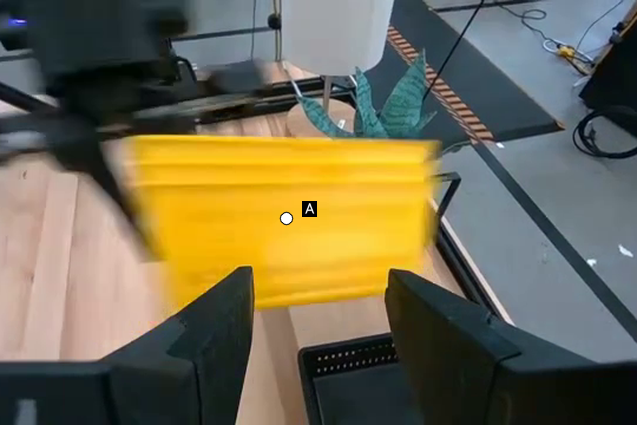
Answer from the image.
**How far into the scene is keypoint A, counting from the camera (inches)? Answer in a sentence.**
Keypoint A has a depth from the camera of 6.9 in.

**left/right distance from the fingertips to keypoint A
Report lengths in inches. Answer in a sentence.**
The TCP must translate sideways to align with keypoint A, by 0.5 in to the left.

